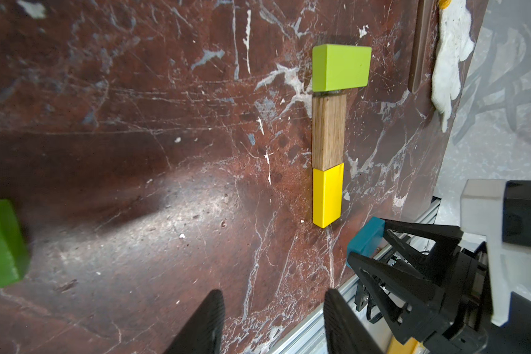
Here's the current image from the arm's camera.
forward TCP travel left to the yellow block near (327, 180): 114 millimeters
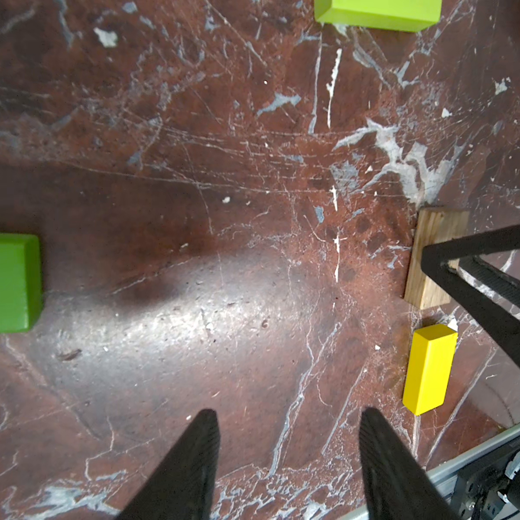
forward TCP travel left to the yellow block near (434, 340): 95 millimeters
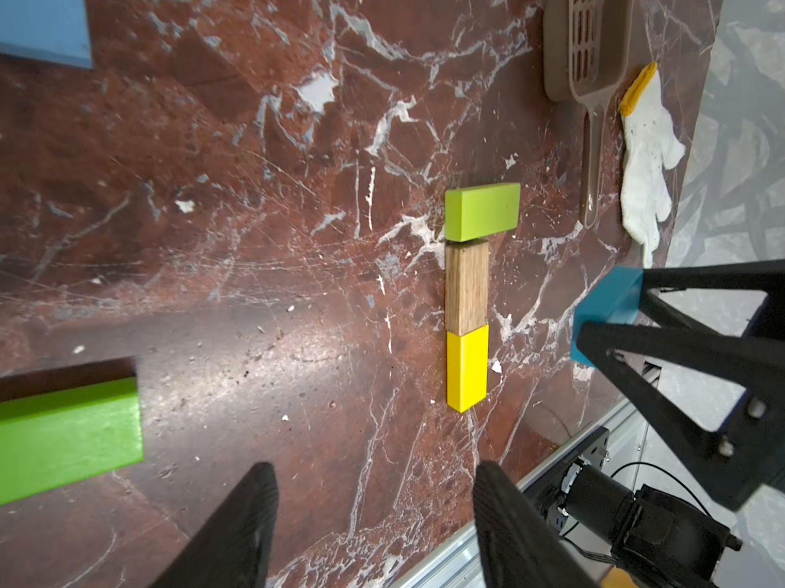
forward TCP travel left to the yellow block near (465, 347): 140 millimeters
